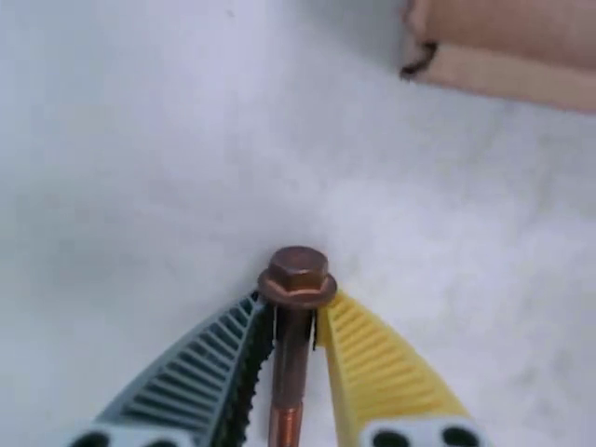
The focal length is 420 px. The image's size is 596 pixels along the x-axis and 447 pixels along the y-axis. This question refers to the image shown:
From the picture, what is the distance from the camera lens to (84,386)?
6.04 inches

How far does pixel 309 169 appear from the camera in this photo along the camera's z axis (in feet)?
0.44

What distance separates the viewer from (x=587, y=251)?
0.455ft

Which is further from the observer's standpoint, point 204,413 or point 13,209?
point 13,209

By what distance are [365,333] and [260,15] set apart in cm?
9.4

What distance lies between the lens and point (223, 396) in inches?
3.37

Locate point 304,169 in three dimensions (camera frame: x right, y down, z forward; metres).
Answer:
(0.002, -0.018, 0.134)

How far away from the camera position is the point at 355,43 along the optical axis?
0.12 meters

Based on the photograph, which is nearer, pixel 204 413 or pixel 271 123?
pixel 204 413

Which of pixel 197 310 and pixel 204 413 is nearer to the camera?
pixel 204 413

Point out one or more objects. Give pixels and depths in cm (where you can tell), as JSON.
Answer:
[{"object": "cardboard box", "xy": [507, 56]}, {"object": "copper bolt", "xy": [296, 280], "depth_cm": 11.6}]

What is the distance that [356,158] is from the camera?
133 millimetres

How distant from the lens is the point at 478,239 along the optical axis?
13.6 cm

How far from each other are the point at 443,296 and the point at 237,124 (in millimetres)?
88

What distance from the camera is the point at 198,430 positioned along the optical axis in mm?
79

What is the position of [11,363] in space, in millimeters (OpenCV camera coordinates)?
(-103, 50, 152)

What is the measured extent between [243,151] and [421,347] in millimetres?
90

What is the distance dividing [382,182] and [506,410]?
9.4cm
